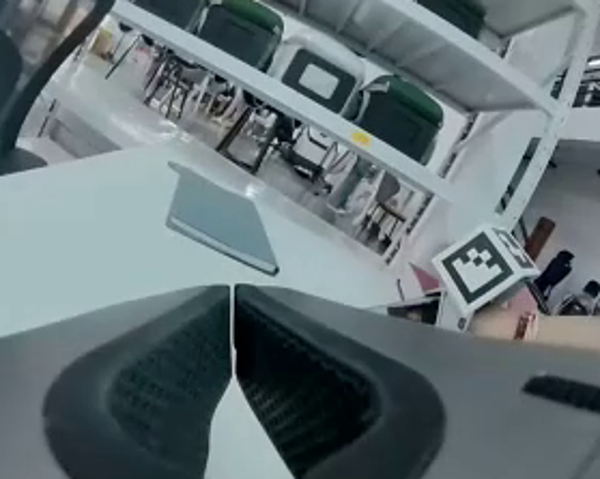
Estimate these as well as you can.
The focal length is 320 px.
Q1. How far off is the surface at (306, 144) from whoever took this picture? Reply in plain English.
A1. By my estimate, the surface at (306, 144) is 7.58 metres from the camera.

Q2. Estimate depth: the surface at (284, 78). Reply in plain English.
A2. In camera coordinates, the surface at (284, 78) has a depth of 1.01 metres.

Q3. depth of the surface at (403, 121)
Reply in plain English.
A3. The distance from the camera to the surface at (403, 121) is 1.10 metres.

Q4. The surface at (444, 306) is how far from the camera? Reply in plain English.
A4. Relative to the camera, the surface at (444, 306) sits at a depth of 0.34 metres.

Q5. Which has the larger depth value, the surface at (381, 50) or the surface at (317, 175)? Reply in plain English.
A5. Of the surface at (381, 50) and the surface at (317, 175), the more distant from the viewpoint is the surface at (317, 175).

Q6. Would you say the surface at (500, 185) sits under 3 metres away from the camera? Return a boolean.
A6. True

Q7. Measure the straight-line distance from the surface at (403, 121) to the surface at (306, 144). Reply in plain English.
A7. A string stretched from the surface at (403, 121) to the surface at (306, 144) would measure 6.74 metres.

Q8. Could you tell me how far apart the surface at (500, 185) and the surface at (444, 306) really are? Reply in plain English.
A8. The surface at (444, 306) lies at a distance from the surface at (500, 185) of about 1.55 metres.

